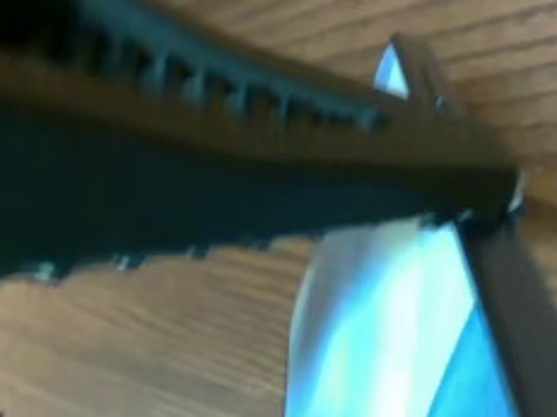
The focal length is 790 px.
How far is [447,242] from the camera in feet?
0.277

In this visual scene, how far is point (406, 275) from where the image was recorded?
93 millimetres

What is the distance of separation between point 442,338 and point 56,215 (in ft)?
0.132

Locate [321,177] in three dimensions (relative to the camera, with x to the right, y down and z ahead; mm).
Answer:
(4, -3, 72)

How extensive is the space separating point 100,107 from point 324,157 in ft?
0.070

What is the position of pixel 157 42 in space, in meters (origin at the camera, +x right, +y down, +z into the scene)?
(-0.014, -0.019, 0.093)

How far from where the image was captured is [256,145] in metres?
0.069

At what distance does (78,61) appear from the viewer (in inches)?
3.72

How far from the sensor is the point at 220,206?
0.222 feet

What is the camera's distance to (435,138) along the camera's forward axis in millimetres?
83

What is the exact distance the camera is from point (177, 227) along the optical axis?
0.217 feet

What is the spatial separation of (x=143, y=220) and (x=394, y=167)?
0.025m

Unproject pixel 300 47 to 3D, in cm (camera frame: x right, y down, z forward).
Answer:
(0.6, -4.6, 23.0)

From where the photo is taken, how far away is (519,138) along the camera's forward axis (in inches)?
7.27

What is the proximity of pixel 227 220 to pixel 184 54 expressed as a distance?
1.20 inches

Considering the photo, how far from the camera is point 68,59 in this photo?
9.4 cm
